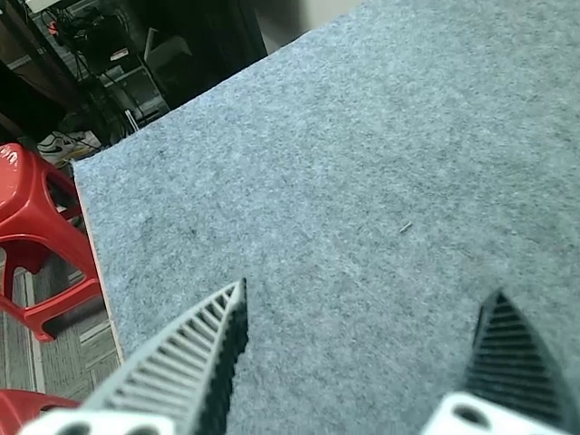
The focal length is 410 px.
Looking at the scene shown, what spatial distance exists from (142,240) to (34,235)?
2.736 ft

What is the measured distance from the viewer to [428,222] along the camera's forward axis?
26.2 cm

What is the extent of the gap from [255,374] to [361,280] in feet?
0.275

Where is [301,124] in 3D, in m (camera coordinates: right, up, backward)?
(0.011, 0.080, -0.349)

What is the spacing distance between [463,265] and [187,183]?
0.223 meters

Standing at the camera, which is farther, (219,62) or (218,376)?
(219,62)

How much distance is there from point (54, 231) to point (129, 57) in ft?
2.101

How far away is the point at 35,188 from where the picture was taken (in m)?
1.004

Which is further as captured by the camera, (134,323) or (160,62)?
(160,62)

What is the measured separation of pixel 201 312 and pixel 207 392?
0.086 ft

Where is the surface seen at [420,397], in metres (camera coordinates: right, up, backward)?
(0.067, -0.090, -0.206)

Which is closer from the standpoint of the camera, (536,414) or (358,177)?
(536,414)

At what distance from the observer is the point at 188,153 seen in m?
0.367

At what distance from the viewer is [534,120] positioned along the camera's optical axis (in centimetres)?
28.5

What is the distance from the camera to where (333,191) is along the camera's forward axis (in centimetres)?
29.7

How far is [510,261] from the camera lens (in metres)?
0.234

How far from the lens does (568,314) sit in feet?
0.687

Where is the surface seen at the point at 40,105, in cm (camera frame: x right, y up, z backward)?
(-81.0, 36.7, -134.1)

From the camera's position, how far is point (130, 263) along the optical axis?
0.312 m

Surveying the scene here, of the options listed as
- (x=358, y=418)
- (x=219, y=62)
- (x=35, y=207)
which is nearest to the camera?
(x=358, y=418)

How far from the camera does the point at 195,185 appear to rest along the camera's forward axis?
1.119ft

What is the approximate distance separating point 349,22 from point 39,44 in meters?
1.148

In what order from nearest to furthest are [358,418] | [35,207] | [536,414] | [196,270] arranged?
[536,414] → [358,418] → [196,270] → [35,207]
